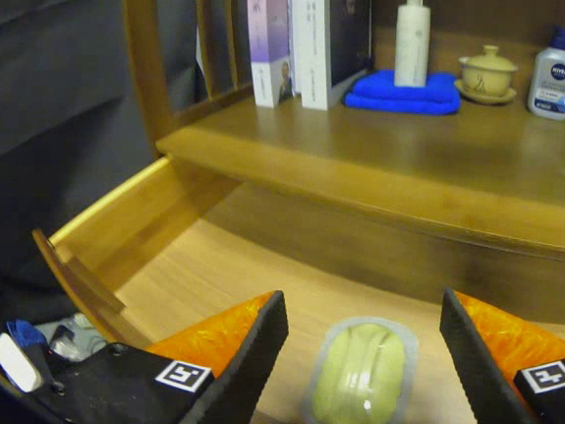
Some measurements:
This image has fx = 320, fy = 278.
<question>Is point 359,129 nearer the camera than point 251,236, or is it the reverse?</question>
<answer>Should be point 359,129.</answer>
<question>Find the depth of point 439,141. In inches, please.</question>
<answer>Roughly 10.6 in from the viewpoint.</answer>
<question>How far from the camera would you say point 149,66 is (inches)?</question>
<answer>Roughly 11.5 in from the viewpoint.</answer>
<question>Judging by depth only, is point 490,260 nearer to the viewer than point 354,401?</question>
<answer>no</answer>
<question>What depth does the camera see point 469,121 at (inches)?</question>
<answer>The camera is 11.6 in from point 469,121.</answer>
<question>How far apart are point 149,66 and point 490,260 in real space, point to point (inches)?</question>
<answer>16.5 in or so.</answer>
